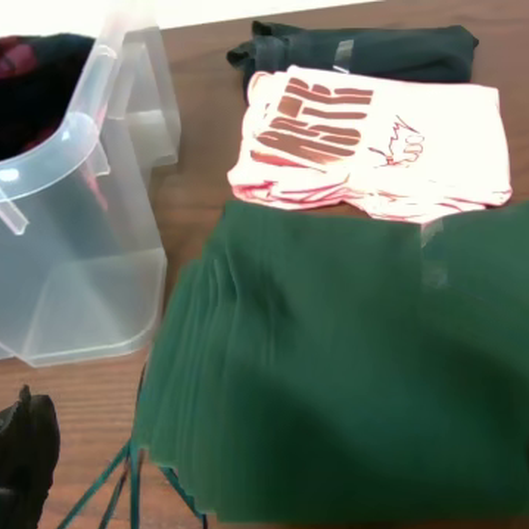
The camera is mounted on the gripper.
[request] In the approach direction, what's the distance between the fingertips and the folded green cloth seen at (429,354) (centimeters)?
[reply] 10.5 centimeters.
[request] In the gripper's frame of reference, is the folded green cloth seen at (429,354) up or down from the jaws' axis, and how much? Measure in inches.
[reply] 2.1 inches down.
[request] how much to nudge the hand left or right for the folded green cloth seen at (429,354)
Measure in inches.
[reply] 2.4 inches right.
